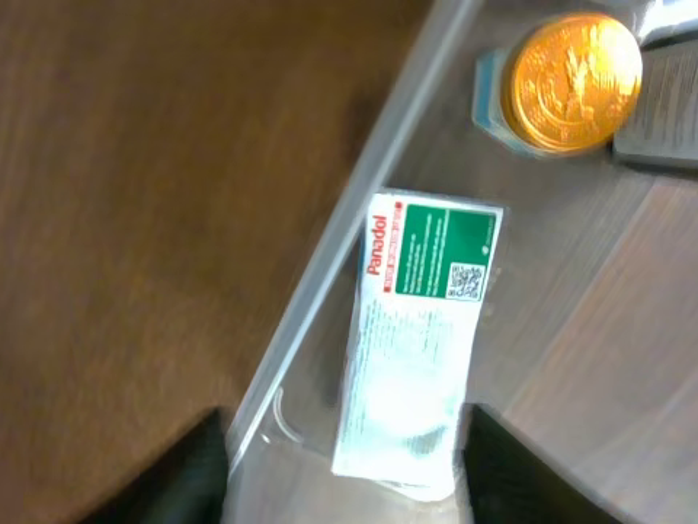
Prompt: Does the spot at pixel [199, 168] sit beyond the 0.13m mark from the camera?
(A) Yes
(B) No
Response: A

